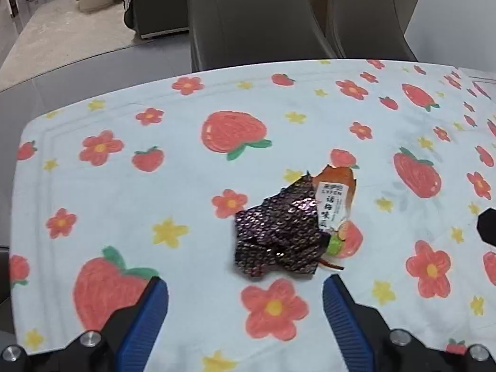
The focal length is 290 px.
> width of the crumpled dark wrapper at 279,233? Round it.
About 7 centimetres.
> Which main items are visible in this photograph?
Patterned tablecloth, crumpled packaging, chairs, gripper fingers
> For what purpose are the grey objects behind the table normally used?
They are chairs, which are normally used for sitting.
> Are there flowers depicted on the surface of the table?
Yes, there are.
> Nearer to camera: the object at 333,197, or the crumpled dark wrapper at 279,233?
The crumpled dark wrapper is closer.
